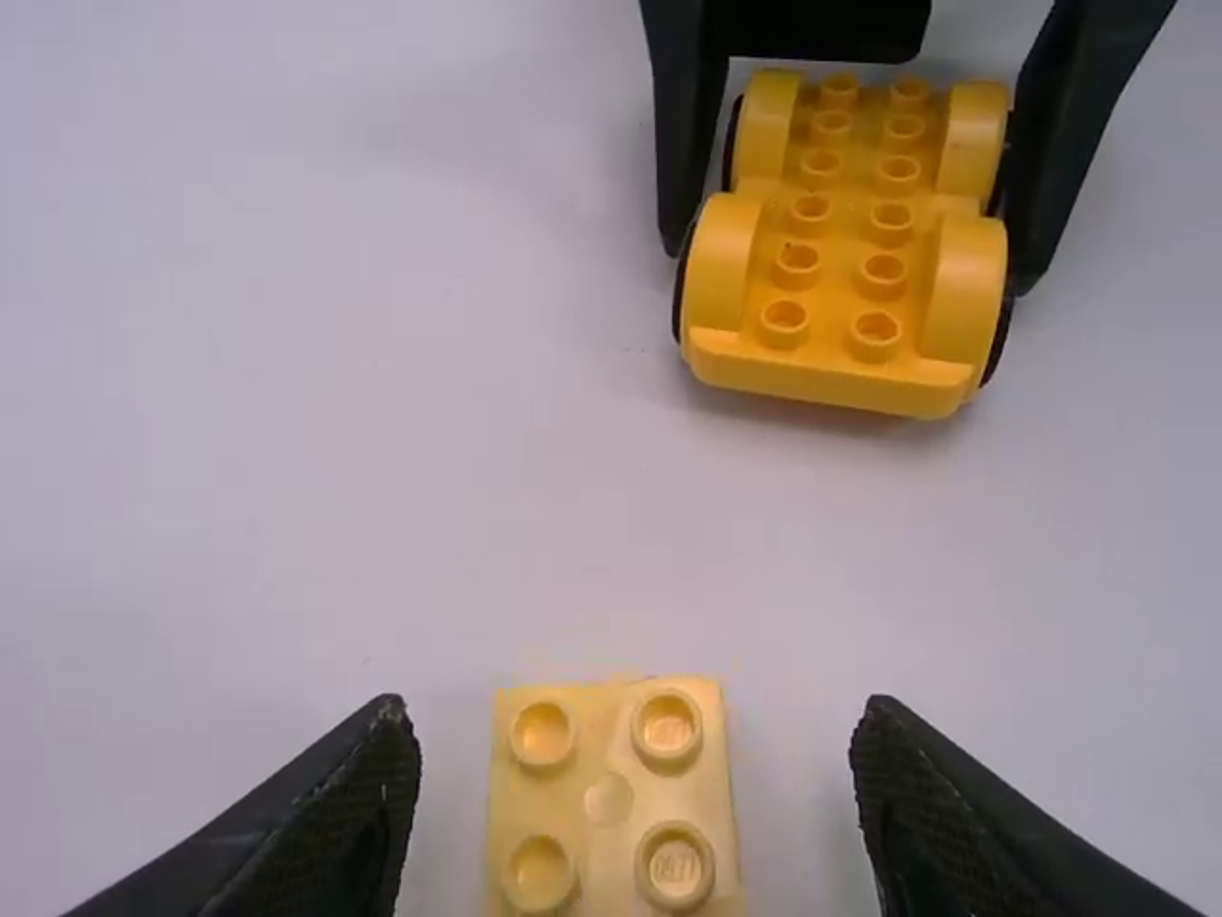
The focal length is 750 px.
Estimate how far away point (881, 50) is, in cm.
19.7
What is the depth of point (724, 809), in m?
0.090
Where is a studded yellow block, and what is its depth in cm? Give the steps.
Pixel: (608, 784)
Edge pixels: (489, 797), (730, 797)
Span in pixels = 730 - 489 = 241 px
Physical span ≈ 3.0 cm
Depth = focal length * physical span / span in pixels = 750 * 3.0 / 241 = 9.3 cm
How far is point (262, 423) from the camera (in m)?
0.164
